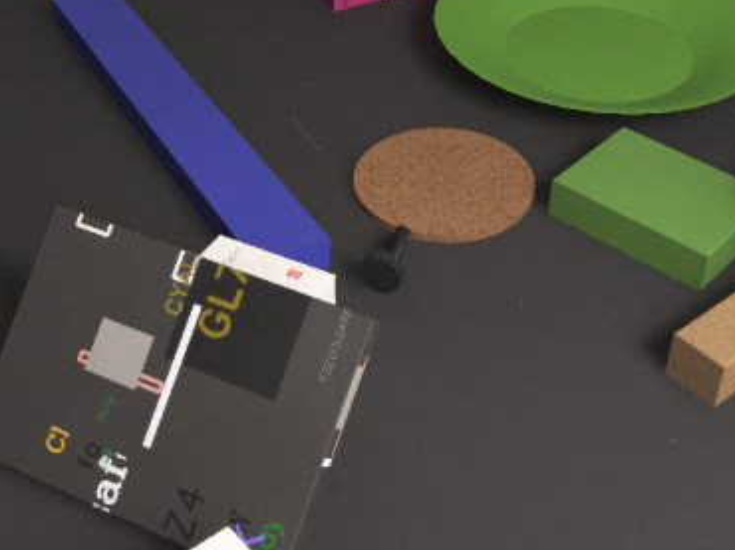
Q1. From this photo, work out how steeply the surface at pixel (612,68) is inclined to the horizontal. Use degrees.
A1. 0

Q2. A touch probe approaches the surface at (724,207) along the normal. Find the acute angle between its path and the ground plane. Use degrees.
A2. 90

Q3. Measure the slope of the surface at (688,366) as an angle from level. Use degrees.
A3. 90

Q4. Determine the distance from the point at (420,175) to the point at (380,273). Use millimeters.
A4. 82

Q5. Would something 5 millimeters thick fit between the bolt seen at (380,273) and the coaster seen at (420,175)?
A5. Yep.

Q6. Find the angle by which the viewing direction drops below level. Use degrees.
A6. 41

